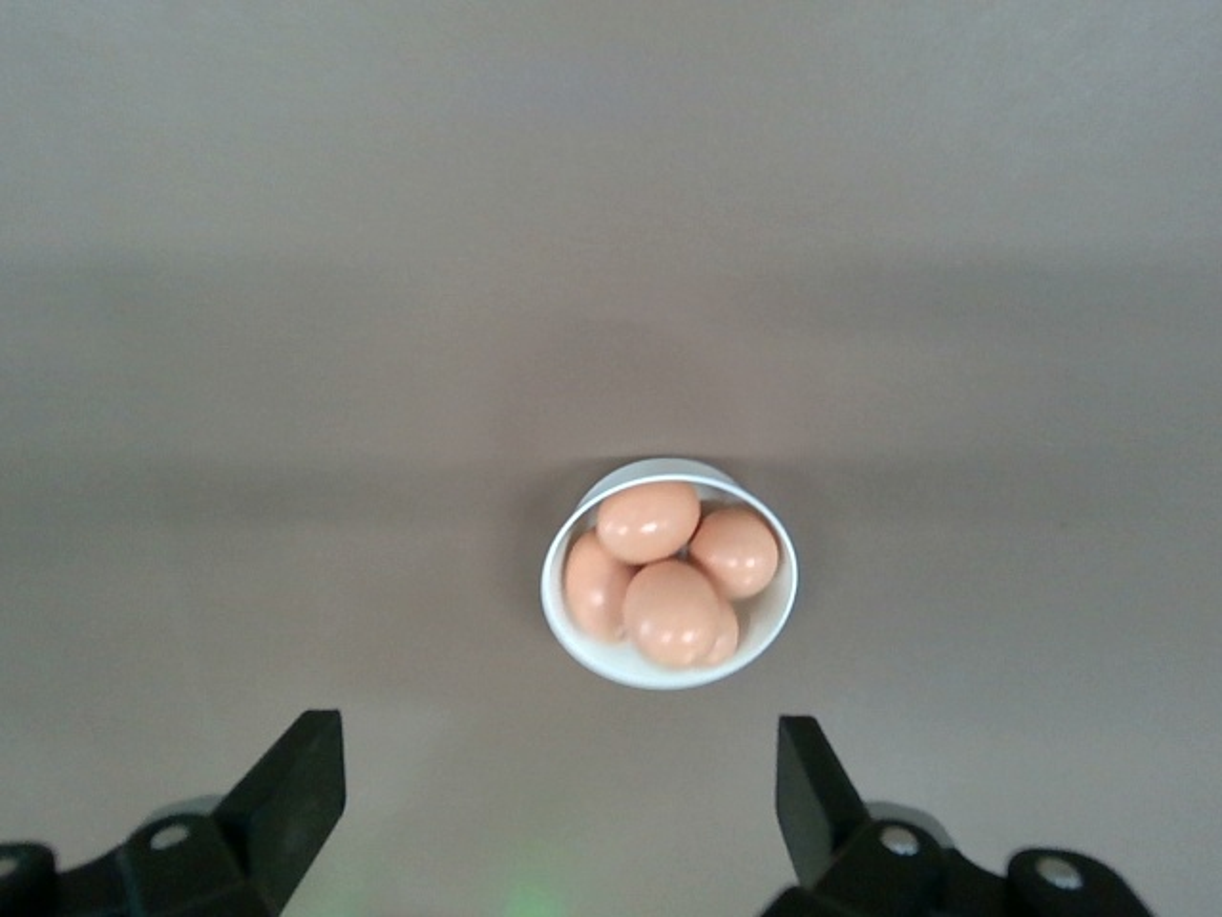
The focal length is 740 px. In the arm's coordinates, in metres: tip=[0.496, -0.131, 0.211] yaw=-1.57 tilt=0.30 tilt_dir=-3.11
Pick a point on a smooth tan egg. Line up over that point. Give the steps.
Smooth tan egg: pixel (646, 520)
Spot straight below the gripper: (583, 411)
Offset right in the picture: about 0.028 m
Offset up in the picture: about -0.035 m
Picture right, in the arm's axes = (cos(yaw), sin(yaw)) = (cos(-1.57), sin(-1.57)) = (0.001, -1.000)
Picture up, in the arm's axes = (-sin(yaw), cos(yaw)) = (1.000, 0.001)
Move = offset right * picture right + offset up * picture up = 0.028 * (0.001, -1.000) + (-0.035) * (1.000, 0.001) = (-0.035, -0.028) m
New position = tip + move = (0.496, -0.131) + (-0.035, -0.028) = (0.461, -0.159) m
Length of the move = sqrt((-0.035)^2 + (-0.028)^2) = 0.045 m
Lined up before the move (within 0.02 m)? 0.045 >= 0.02, so no
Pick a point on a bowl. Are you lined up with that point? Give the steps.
Bowl: pixel (766, 612)
Spot straight below the gripper: (583, 411)
Offset right in the picture: about 0.087 m
Offset up in the picture: about -0.091 m
Picture right, in the arm's axes = (cos(yaw), sin(yaw)) = (cos(-1.57), sin(-1.57)) = (0.001, -1.000)
Picture up, in the arm's axes = (-sin(yaw), cos(yaw)) = (1.000, 0.001)
Move = offset right * picture right + offset up * picture up = 0.087 * (0.001, -1.000) + (-0.091) * (1.000, 0.001) = (-0.091, -0.087) m
New position = tip + move = (0.496, -0.131) + (-0.091, -0.087) = (0.405, -0.218) m
Length of the move = sqrt((-0.091)^2 + (-0.087)^2) = 0.126 m
Lined up (within 0.02 m)? 0.126 >= 0.02, so no
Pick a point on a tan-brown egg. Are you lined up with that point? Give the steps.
Tan-brown egg: pixel (673, 606)
Spot straight below the gripper: (583, 411)
Offset right in the picture: about 0.038 m
Offset up in the picture: about -0.064 m
Picture right, in the arm's axes = (cos(yaw), sin(yaw)) = (cos(-1.57), sin(-1.57)) = (0.001, -1.000)
Picture up, in the arm's axes = (-sin(yaw), cos(yaw)) = (1.000, 0.001)
Move = offset right * picture right + offset up * picture up = 0.038 * (0.001, -1.000) + (-0.064) * (1.000, 0.001) = (-0.064, -0.038) m
New position = tip + move = (0.496, -0.131) + (-0.064, -0.038) = (0.432, -0.169) m
Length of the move = sqrt((-0.064)^2 + (-0.038)^2) = 0.074 m
Lined up (within 0.02 m)? 0.074 >= 0.02, so no
